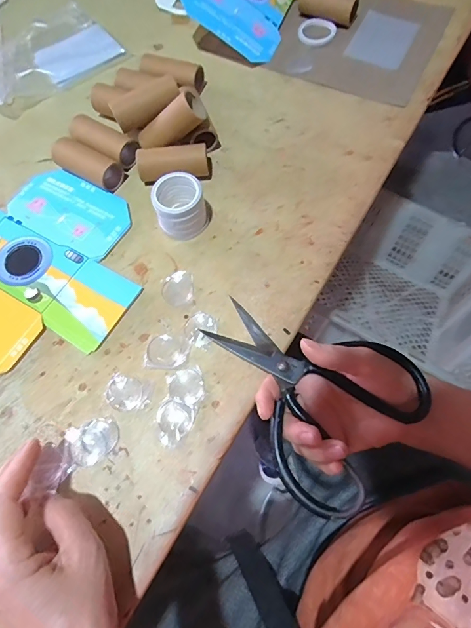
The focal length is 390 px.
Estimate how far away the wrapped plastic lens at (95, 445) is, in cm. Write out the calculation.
Endpoints: (69, 451), (119, 432)
Physical size ≈ 4.4 cm
Apparent size = √((119 - 69)² + (451 - 432)²) = 53 px
Depth = focal length × physical size / apparent size = 390 × 4.4 / 53 = 32.4 cm
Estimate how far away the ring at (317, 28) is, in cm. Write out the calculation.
Endpoints: (297, 32), (336, 32)
Physical size ≈ 5.1 cm
Apparent size = 336 - 297 = 39 px
Depth = focal length × physical size / apparent size = 390 × 5.1 / 39 = 51.0 cm
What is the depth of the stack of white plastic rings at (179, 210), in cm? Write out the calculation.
Endpoints: (179, 172), (179, 240)
Physical size ≈ 6.7 cm
Apparent size = 240 - 172 = 68 px
Depth = focal length × physical size / apparent size = 390 × 6.7 / 68 = 38.4 cm
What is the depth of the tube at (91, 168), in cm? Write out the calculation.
Endpoints: (52, 146), (122, 181)
Physical size ≈ 8.4 cm
Apparent size = √((122 - 52)² + (181 - 146)²) = 78 px
Depth = focal length × physical size / apparent size = 390 × 8.4 / 78 = 42.0 cm
